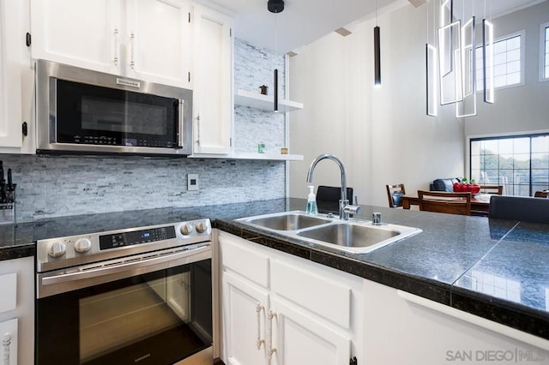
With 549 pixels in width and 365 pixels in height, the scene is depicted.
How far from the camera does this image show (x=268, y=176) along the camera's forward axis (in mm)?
2643

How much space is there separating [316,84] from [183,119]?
2648 millimetres

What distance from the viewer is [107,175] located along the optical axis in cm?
176

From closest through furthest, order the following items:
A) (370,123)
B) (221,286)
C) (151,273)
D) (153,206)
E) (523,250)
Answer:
(523,250) → (151,273) → (221,286) → (153,206) → (370,123)

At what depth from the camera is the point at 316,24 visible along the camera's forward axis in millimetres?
2119

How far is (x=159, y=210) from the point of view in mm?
1898

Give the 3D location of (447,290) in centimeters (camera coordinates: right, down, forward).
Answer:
(42, 26, 68)

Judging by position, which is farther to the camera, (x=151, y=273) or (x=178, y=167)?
(x=178, y=167)

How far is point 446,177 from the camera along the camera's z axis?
651 centimetres

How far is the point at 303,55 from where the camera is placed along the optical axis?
3688mm

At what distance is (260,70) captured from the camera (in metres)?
2.51

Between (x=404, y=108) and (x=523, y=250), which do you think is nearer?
(x=523, y=250)

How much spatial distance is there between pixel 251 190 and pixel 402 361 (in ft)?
6.12

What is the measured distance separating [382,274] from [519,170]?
797 centimetres

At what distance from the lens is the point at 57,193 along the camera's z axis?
63.2 inches

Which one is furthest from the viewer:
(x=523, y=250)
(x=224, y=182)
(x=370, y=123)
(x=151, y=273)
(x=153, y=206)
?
(x=370, y=123)

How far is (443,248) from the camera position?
1007mm

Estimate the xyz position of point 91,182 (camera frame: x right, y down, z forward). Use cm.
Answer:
(-112, 0, 171)

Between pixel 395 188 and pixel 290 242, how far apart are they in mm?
3620

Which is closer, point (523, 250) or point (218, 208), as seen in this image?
point (523, 250)

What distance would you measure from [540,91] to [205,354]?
818 cm

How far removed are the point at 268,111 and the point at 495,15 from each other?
7440mm

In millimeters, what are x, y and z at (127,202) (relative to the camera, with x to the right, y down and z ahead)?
(-967, 132, 1840)
